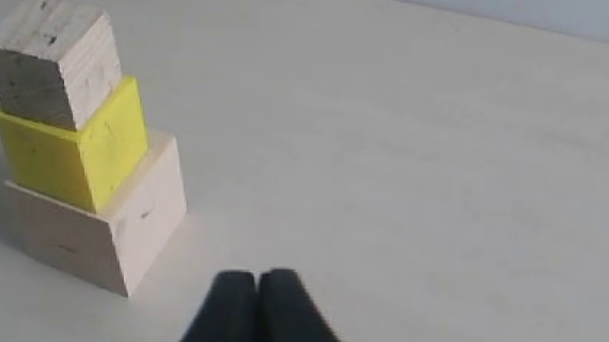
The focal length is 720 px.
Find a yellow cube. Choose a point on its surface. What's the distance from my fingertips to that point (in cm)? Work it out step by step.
Where the fingertips would meet: pixel (257, 326), depth ≈ 12.0 cm
Yellow cube: pixel (80, 166), depth ≈ 40.1 cm
Forward = object depth - fingertip depth = 40.1 - 12.0 = 28.1 cm
Right of the fingertips ≈ -9.5 cm
Down from the fingertips ≈ -1.1 cm
Distance = √(forward² + right² + down²) = √(28.1² + (-9.5)² + (-1.1)²) = 29.7 cm
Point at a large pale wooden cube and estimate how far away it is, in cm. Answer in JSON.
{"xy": [109, 248], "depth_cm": 44.2}
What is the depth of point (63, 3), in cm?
39.9
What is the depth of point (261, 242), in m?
0.504
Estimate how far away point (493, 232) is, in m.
0.502
